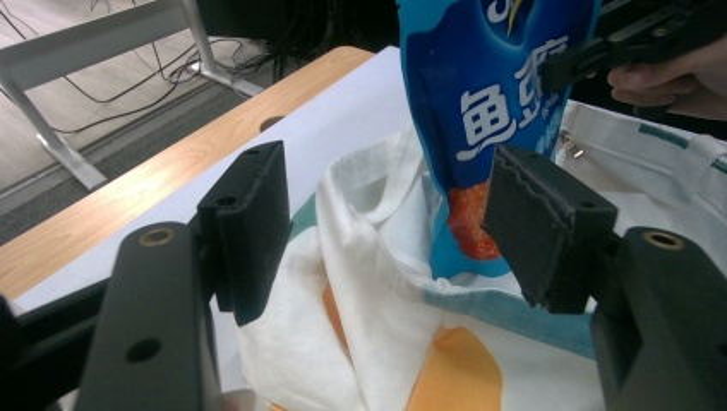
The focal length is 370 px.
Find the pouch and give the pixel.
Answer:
(489, 110)

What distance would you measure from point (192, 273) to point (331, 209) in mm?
187

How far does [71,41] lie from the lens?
4.440 ft

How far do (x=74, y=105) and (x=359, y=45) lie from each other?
133.5 cm

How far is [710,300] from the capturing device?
58 mm

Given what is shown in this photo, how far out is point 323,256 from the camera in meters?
0.26

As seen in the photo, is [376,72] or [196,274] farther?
[376,72]

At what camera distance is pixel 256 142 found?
44.4 cm

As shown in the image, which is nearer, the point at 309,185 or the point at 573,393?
the point at 573,393

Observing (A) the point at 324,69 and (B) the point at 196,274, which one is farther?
(A) the point at 324,69

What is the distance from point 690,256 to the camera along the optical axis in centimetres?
6.7

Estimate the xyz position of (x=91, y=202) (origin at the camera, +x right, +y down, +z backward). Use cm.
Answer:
(-29.8, -0.2, -40.7)

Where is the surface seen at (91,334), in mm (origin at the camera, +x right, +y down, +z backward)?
(-50, 24, -68)

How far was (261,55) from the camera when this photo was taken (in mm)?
2009

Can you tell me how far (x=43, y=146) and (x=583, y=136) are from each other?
1864mm

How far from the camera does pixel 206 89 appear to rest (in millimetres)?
1787

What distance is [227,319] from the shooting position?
290 mm

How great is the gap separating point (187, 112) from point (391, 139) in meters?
1.61
